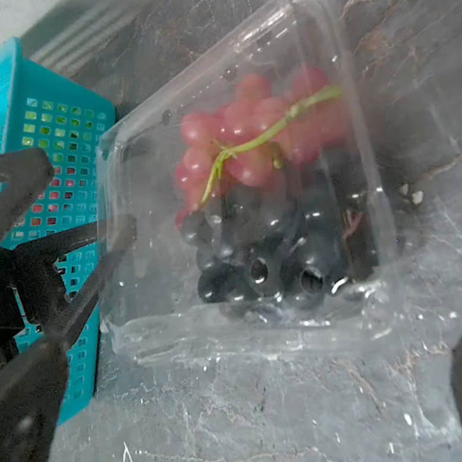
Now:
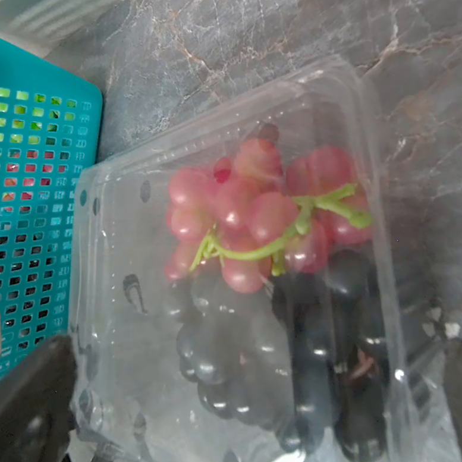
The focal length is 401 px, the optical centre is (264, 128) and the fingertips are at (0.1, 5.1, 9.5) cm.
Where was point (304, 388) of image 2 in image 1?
[306, 247]
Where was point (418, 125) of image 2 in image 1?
[375, 52]
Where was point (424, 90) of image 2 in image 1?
[377, 26]
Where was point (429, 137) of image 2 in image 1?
[384, 59]
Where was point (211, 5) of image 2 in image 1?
[207, 7]
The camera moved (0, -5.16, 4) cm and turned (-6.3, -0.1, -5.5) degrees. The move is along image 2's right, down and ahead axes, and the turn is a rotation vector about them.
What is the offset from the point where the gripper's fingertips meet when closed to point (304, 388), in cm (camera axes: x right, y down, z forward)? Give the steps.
Match in image 1: (306, 247)
Lens distortion: small
Without the rotation = (306, 247) rotated by (6.3, 0.1, 5.5) degrees = (296, 204)
Parallax in y = 204 - 388 = -184 px
Pixels from centre = 204 - 128 = 76 px
Depth = (focal length · move down - pixels from centre · move ahead) / parallax = (401 · (-5.16) - 76 · 4) / (-184) = (-2069.16 - 304) / (-184) = -2373.16 / (-184) = 12.9 cm
Right of the camera ≈ 1.3 cm
Down from the camera ≈ 7.8 cm
From the fingertips = (right, down, depth) - fingertips = (1.3, 7.8, 12.9) - (0.1, 5.1, 9.5) = (1.2, 2.7, 3.4) cm
Is that point where the fingertips would close? no
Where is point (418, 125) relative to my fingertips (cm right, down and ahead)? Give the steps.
Match in image 1: (375, 52)
Lens distortion: small
Without the rotation = (375, 52) rotated by (6.3, 0.1, 5.5) degrees = (388, 17)
Parallax in y = 17 - 125 = -108 px
Pixels from centre = 17 - 128 = -111 px
Depth = (focal length · move down - pixels from centre · move ahead) / parallax = (401 · (-5.16) - (-111) · 4) / (-108) = (-2069.16 - (-444)) / (-108) = -1625.16 / (-108) = 15.0 cm
Right of the camera = (x - centre x) · depth / focal length = (418 - 264) · 15.0 / 401 = 5.8 cm
Down from the camera = (y - centre y) · depth / focal length = (125 - 128) · 15.0 / 401 = -0.1 cm
From the fingertips = (right, down, depth) - fingertips = (5.8, -0.1, 15.0) - (0.1, 5.1, 9.5) = (5.7, -5.2, 5.5) cm
Is that point where the fingertips would close? no
